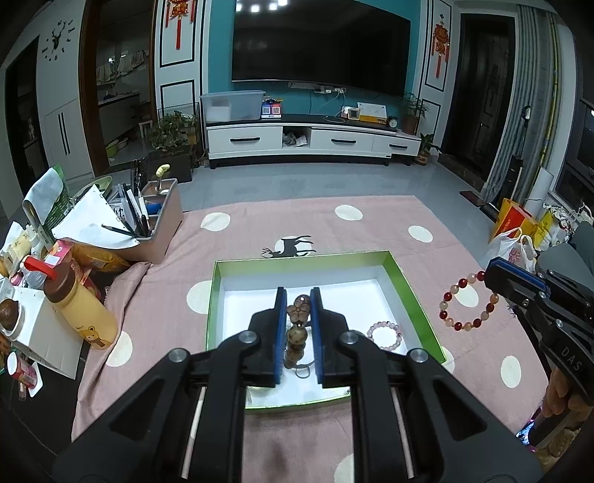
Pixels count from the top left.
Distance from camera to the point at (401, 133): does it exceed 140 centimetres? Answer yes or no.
Yes.
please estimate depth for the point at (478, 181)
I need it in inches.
75.9
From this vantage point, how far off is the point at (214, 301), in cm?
27.3
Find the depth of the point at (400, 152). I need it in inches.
79.3
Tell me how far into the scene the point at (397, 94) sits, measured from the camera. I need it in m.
1.823
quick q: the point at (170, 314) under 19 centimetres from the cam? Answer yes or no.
No.
